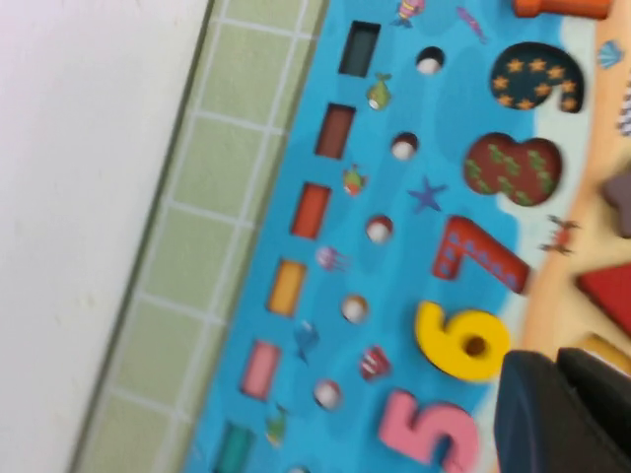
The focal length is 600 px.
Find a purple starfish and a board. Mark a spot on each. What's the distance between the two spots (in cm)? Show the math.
Purple starfish: at (426, 197), depth: about 25.1 cm
Board: at (439, 153), depth: about 25.2 cm
Offset in the image plane: about 1.9 cm
Depth offset = 25.2 - 25.1 = 0.1 cm
Straight-line distance = sqrt(offset in the image plane^2 + depth offset^2) = sqrt(1.9^2 + 0.1^2) = 1.9 cm
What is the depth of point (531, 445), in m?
0.083
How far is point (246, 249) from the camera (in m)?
0.275
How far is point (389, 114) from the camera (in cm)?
25.9
